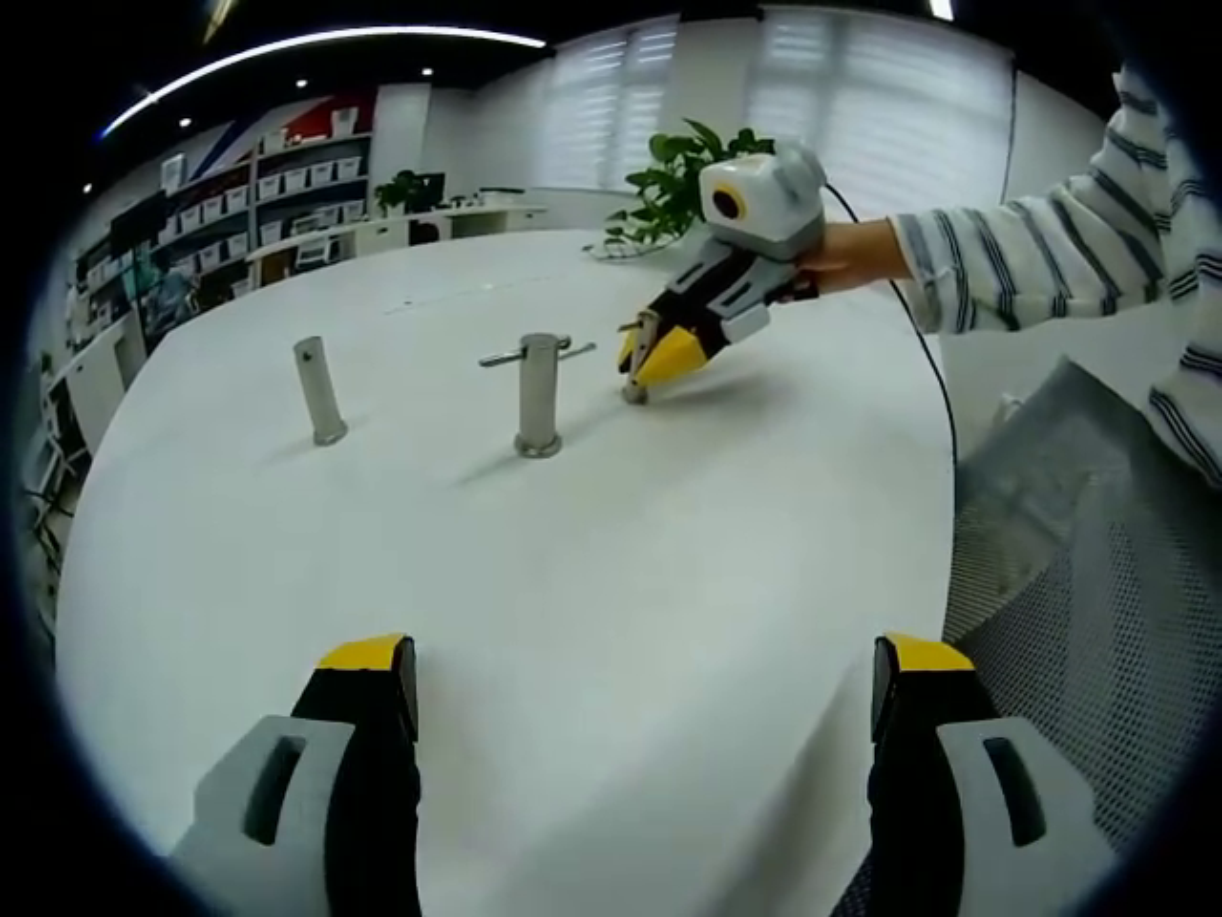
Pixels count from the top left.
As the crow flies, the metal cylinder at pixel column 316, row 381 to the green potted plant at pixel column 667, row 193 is 830 mm.
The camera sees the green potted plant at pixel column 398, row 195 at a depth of 2145 mm.
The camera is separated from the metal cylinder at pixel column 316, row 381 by 176 mm.
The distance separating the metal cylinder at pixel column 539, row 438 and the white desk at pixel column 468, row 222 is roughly 3723 mm.
